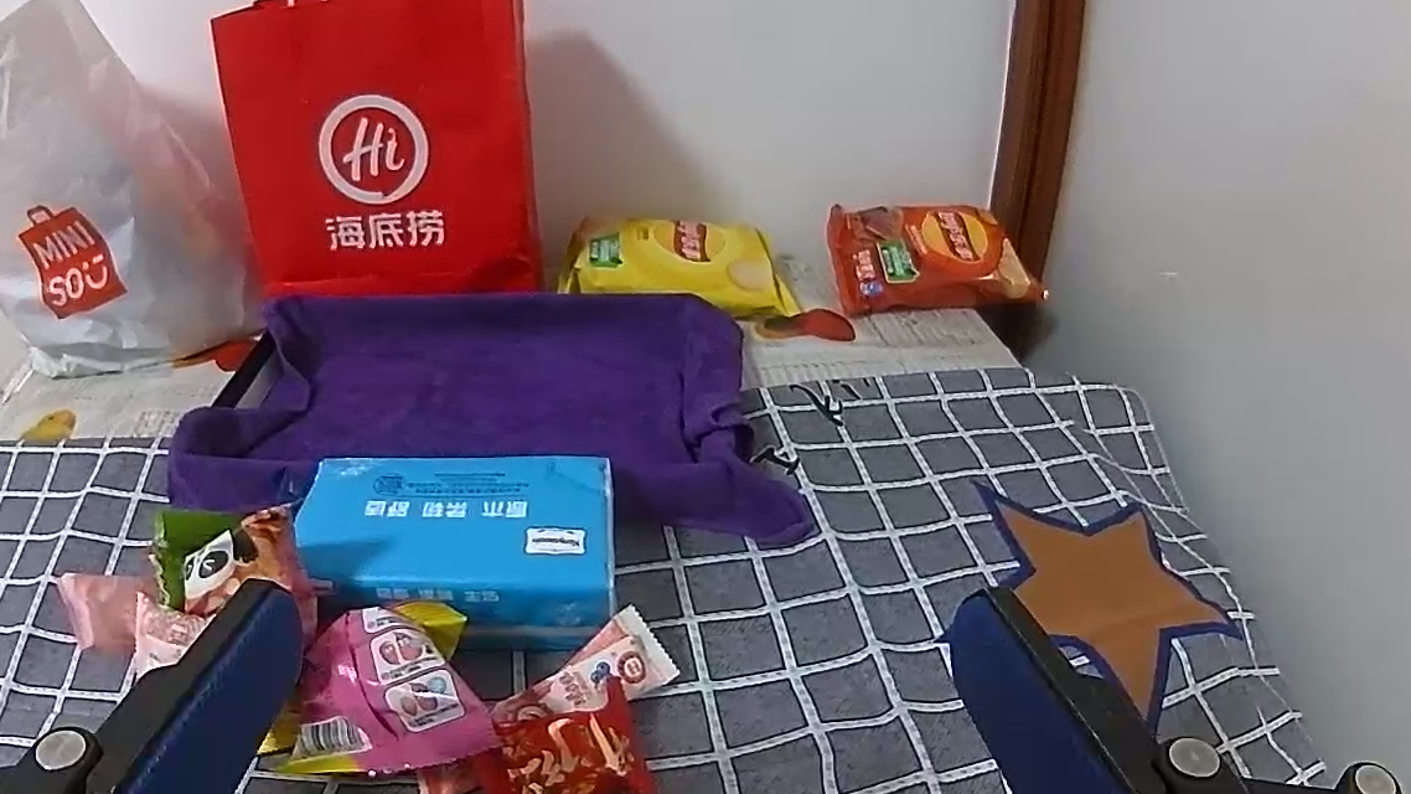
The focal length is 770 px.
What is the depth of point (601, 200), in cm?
67.7
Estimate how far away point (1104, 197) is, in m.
0.575
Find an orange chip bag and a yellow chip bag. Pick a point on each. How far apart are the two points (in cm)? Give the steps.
Orange chip bag: pixel (892, 256), depth ≈ 62.6 cm
Yellow chip bag: pixel (725, 267), depth ≈ 61.0 cm
Difference in the image plane ≈ 14.9 cm
Depth difference = 62.6 - 61.0 = 1.6 cm
Total distance = √(difference in the image plane² + depth difference²) = √(14.9² + 1.6²) = 15.0 cm
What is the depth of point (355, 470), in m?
0.368
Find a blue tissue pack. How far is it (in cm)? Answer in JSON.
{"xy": [512, 535], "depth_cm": 33.4}
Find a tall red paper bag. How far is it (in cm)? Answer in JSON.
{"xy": [375, 104], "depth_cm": 50.0}
